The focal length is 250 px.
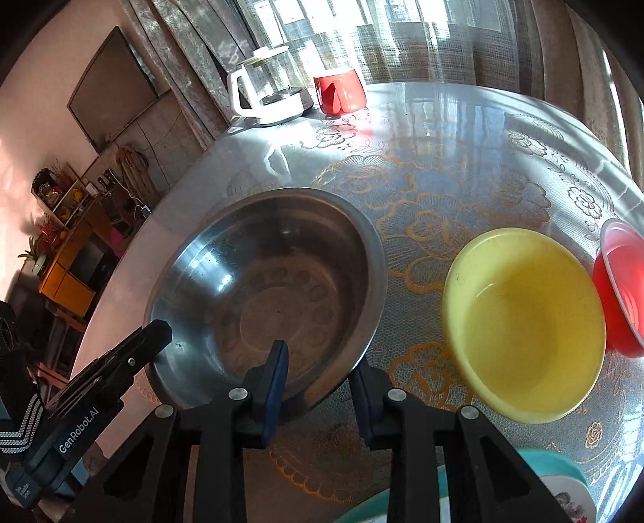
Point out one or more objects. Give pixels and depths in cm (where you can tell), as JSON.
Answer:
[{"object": "red bowl", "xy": [620, 290]}, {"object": "yellow bowl", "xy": [523, 322], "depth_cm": 12.1}, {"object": "red mug", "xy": [340, 95], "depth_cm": 33.3}, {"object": "large steel bowl", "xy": [262, 290], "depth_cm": 19.2}, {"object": "teal dish", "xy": [556, 467]}]

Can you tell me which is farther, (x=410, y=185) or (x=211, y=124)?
(x=211, y=124)

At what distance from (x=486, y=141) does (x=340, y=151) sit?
8.31 inches

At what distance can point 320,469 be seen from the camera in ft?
0.386

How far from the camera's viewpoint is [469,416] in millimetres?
62

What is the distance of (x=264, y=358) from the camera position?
0.162m

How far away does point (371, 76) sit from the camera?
666 mm

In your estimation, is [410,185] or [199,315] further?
[410,185]

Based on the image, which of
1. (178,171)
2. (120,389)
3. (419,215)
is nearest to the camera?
(120,389)

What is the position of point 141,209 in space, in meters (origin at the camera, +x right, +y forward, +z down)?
(-1.290, 1.434, -0.528)

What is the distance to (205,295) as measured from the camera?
0.188 m

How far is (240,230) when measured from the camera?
19.1 centimetres

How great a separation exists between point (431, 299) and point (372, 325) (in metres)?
0.076

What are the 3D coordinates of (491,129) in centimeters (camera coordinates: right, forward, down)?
(26.6, 25.2, -23.1)

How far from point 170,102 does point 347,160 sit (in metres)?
1.294

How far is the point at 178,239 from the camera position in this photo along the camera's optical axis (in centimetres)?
30.3

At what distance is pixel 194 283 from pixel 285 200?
0.322 feet

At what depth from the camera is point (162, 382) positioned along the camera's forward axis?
12.4cm
